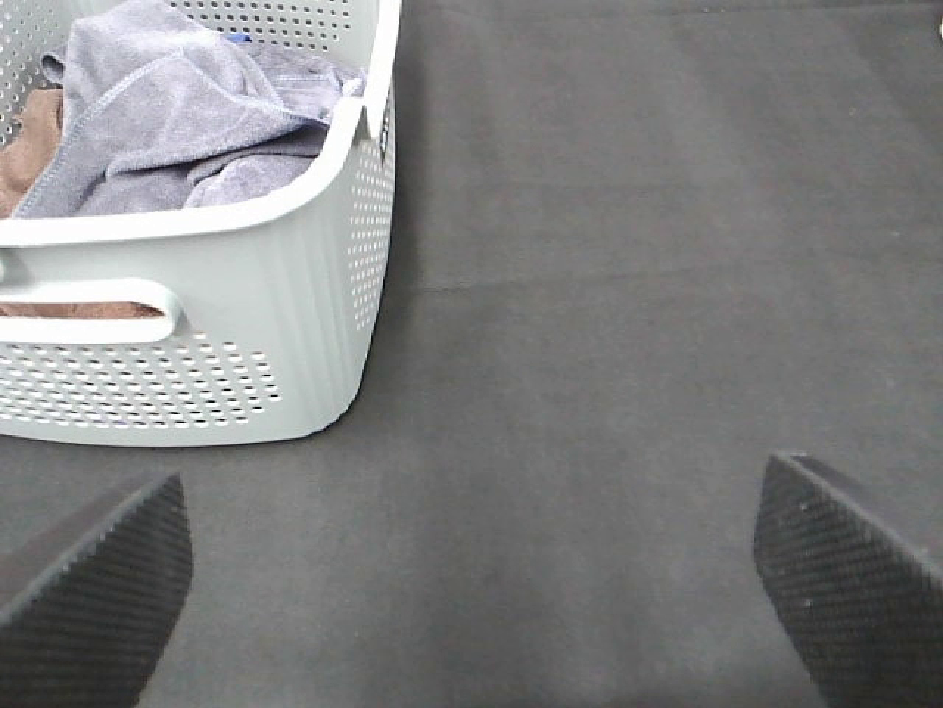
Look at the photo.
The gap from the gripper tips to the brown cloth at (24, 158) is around 44.5 centimeters.
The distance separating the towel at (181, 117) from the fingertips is 40.0 centimeters.
